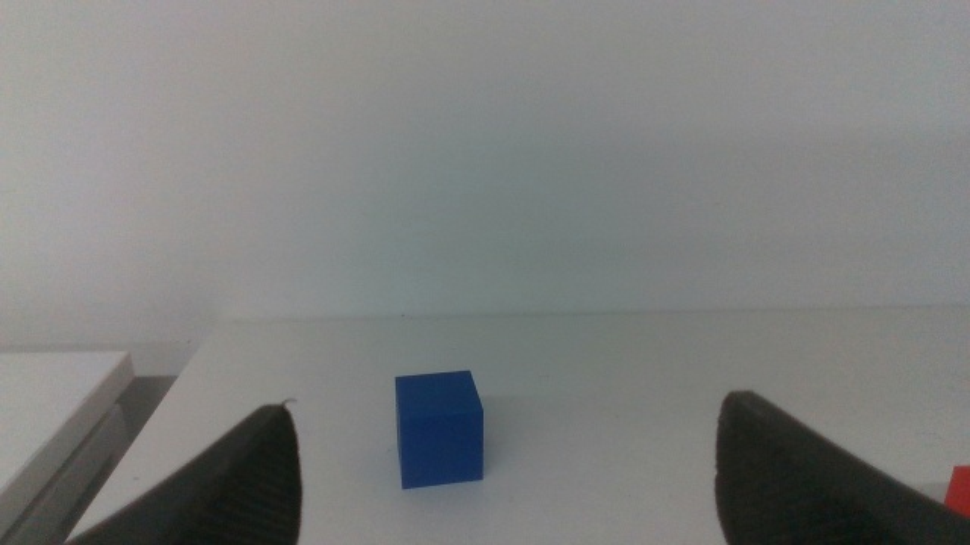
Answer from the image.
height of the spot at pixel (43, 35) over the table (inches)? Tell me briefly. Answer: Relative to the table, the height of the spot at pixel (43, 35) is 9.9 inches.
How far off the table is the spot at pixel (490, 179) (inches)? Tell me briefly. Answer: The spot at pixel (490, 179) is 5.2 inches above the table.
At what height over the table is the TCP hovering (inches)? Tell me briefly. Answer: To bring its tips level with the table, the hand must descend 8.3 inches.
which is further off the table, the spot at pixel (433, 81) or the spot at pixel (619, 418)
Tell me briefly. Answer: The one that's higher is the spot at pixel (433, 81).
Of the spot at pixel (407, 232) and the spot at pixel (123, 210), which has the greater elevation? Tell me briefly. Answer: The one that's higher is the spot at pixel (123, 210).
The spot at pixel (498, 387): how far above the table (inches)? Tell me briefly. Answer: Measured up from the table, the spot at pixel (498, 387) is at 0.0 inches.
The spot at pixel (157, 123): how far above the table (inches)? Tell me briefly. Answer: The spot at pixel (157, 123) is 7.2 inches above the table.
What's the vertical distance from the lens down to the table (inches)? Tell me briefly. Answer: The camera is 11.2 inches above the table.
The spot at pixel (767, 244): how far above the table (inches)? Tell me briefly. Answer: Relative to the table, the height of the spot at pixel (767, 244) is 2.7 inches.
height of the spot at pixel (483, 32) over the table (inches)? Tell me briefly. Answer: The spot at pixel (483, 32) is 10.1 inches above the table.
